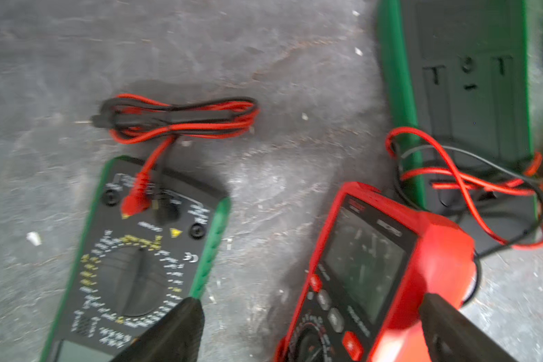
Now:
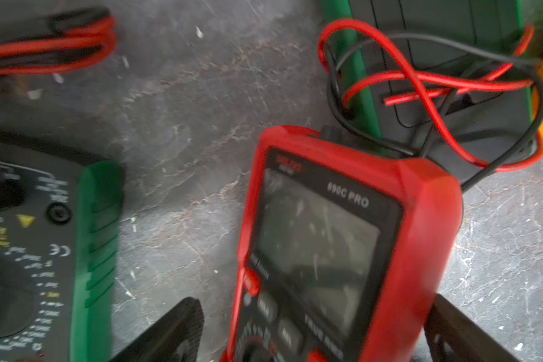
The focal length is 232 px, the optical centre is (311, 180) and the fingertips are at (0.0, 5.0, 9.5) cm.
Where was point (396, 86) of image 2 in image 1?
[442, 177]
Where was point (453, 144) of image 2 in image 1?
[481, 221]
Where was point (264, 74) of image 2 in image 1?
[344, 149]
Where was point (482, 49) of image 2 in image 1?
[503, 167]
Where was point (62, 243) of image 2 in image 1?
[194, 252]
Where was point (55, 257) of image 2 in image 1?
[186, 262]
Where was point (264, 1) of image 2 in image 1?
[352, 101]
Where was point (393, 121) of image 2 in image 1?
[436, 199]
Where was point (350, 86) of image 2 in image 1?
[409, 169]
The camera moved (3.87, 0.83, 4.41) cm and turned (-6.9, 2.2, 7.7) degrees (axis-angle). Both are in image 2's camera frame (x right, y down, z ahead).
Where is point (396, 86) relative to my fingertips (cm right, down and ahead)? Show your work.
Same point in image 1: (442, 177)
Lens distortion: small, but non-square pixels can throw off triangulation
Depth by eye ≈ 10.1 cm
Right of the camera ≈ 3.7 cm
Down from the camera ≈ -3.8 cm
Offset = (right, down, depth) - fingertips = (3.7, -3.8, 10.1) - (0.0, 5.0, 9.5) = (3.7, -8.8, 0.6) cm
If I closed now, would that point be between the fingertips? no
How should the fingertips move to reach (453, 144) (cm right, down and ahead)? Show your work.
Same point in image 1: (481, 221)
Lens distortion: small, but non-square pixels can throw off triangulation
Depth by eye ≈ 9.8 cm
Right of the camera = (x - centre x) * depth / focal length = (453 - 311) * 9.8 / 232 = 6.0 cm
Down from the camera = (y - centre y) * depth / focal length = (144 - 180) * 9.8 / 232 = -1.5 cm
Offset = (right, down, depth) - fingertips = (6.0, -1.5, 9.8) - (0.0, 5.0, 9.5) = (6.0, -6.5, 0.3) cm
If I closed now, would that point be between the fingertips? no
